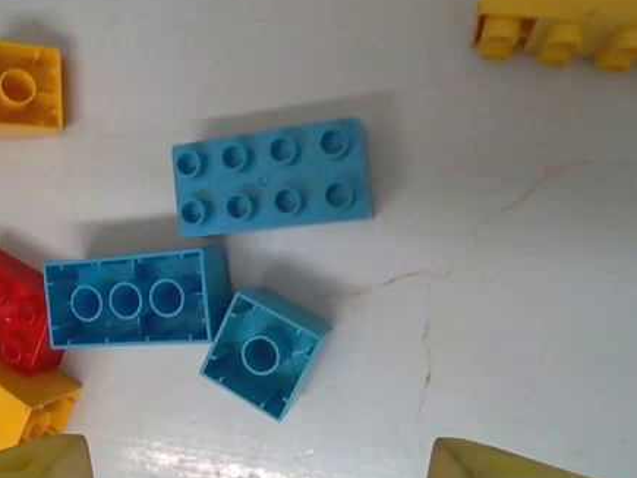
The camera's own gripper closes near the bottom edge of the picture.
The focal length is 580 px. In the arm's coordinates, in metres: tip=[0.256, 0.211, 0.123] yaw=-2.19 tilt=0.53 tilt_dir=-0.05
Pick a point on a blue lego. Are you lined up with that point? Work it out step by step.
Blue lego: at (270, 340)
Spot straight below the gripper: (355, 350)
Offset right in the picture ≈ -0.025 m
Offset up in the picture ≈ 0.006 m
Picture right, in the arm's axes = (cos(yaw), sin(yaw)) = (cos(-2.19), sin(-2.19)) = (-0.580, -0.814)
Picture up, in the arm's axes = (-sin(yaw), cos(yaw)) = (0.814, -0.580)
Move = offset right * picture right + offset up * picture up = -0.025 * (-0.580, -0.814) + 0.006 * (0.814, -0.580) = (0.019, 0.017) m
Target = tip + move = (0.256, 0.211) + (0.019, 0.017) = (0.275, 0.228) m
Length of the move = sqrt(0.019^2 + 0.017^2) = 0.025 m
Lined up (within 0.02 m)? 0.025 >= 0.02, so no
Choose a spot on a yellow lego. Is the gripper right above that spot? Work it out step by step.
Yellow lego: at (614, 3)
Spot straight below the gripper: (355, 350)
Offset right in the picture ≈ 0.069 m
Offset up in the picture ≈ 0.097 m
Picture right, in the arm's axes = (cos(yaw), sin(yaw)) = (cos(-2.19), sin(-2.19)) = (-0.580, -0.814)
Picture up, in the arm's axes = (-sin(yaw), cos(yaw)) = (0.814, -0.580)
Move = offset right * picture right + offset up * picture up = 0.069 * (-0.580, -0.814) + 0.097 * (0.814, -0.580) = (0.039, -0.112) m
Target = tip + move = (0.256, 0.211) + (0.039, -0.112) = (0.295, 0.099) m
Length of the move = sqrt(0.039^2 + (-0.112)^2) = 0.119 m
Lined up (within 0.02 m)? 0.119 >= 0.02, so no
